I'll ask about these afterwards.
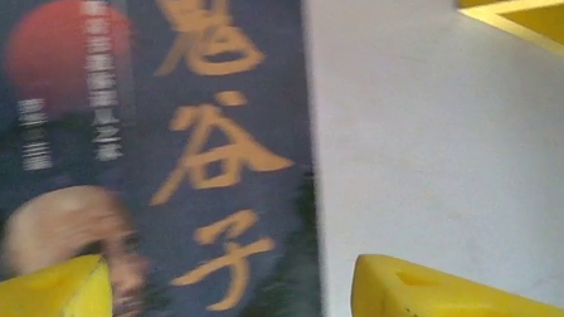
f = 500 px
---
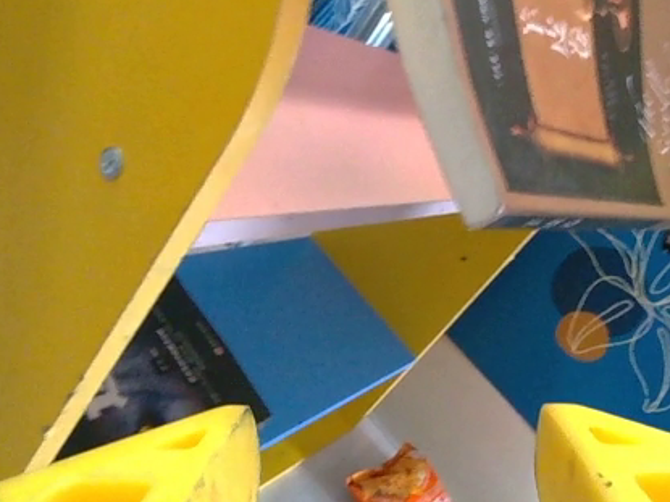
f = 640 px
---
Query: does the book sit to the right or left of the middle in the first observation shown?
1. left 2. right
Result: 1
